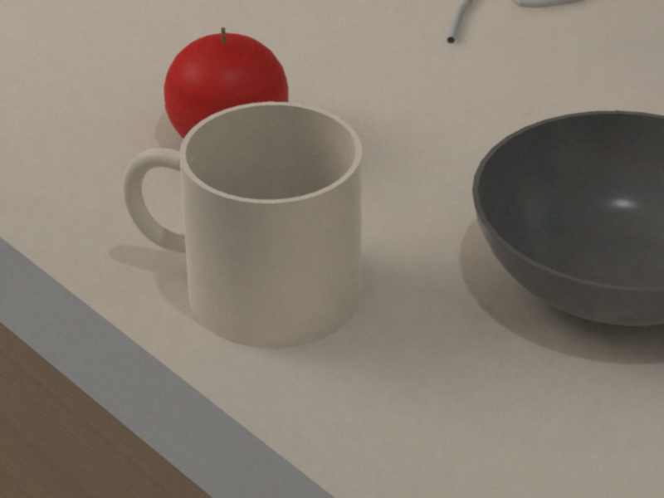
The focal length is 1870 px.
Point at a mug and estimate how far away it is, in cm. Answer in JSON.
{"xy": [264, 245], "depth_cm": 91.2}
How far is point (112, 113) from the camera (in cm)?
113.0
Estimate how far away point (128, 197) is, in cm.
97.3
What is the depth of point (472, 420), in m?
0.906
